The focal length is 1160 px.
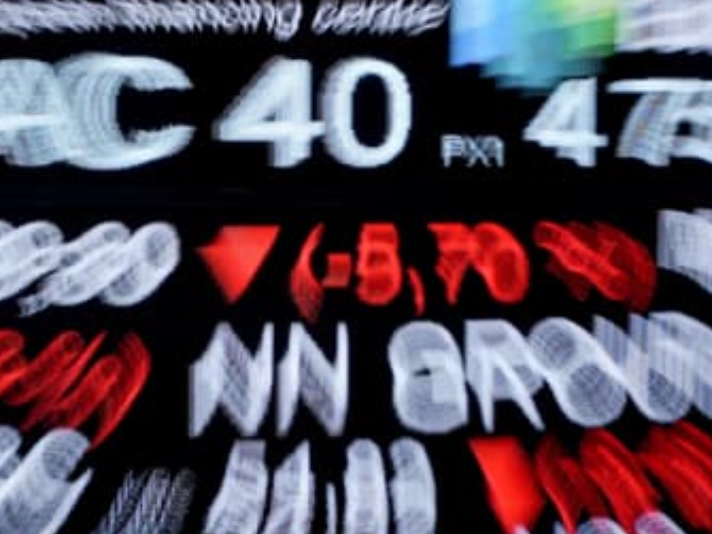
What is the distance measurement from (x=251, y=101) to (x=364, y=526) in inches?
41.8

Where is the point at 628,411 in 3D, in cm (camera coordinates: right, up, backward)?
(69, -37, -305)

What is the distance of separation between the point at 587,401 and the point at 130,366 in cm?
116

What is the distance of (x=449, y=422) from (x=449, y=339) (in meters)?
0.20

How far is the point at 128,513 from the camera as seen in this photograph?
8.95ft

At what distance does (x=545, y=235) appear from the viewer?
2.95 m

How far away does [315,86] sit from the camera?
110 inches

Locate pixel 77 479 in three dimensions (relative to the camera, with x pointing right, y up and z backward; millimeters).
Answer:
(-670, -513, -2726)

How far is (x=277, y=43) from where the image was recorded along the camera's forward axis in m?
2.77

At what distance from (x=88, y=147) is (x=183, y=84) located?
274 millimetres

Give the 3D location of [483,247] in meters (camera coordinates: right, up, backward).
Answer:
(0.31, 0.05, -2.89)

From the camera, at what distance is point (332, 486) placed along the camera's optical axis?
2808 mm

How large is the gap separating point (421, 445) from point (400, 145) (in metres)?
0.73

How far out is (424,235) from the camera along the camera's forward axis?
112 inches

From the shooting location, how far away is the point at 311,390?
9.24 ft

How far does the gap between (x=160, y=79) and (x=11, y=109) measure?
360mm

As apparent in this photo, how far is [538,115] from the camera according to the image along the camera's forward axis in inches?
116

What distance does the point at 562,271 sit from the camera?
2.97m
